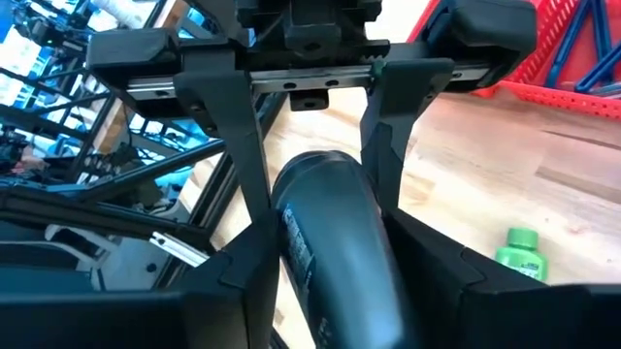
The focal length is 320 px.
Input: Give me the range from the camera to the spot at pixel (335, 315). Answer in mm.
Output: 69 mm.
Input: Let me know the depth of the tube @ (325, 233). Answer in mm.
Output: 79 mm.
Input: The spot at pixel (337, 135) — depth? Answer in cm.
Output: 46.8 cm.
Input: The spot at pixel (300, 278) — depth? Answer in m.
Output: 0.081 m.
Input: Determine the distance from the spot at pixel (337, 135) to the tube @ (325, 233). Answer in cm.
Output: 39.7 cm.
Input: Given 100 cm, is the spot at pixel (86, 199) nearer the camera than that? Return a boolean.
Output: True
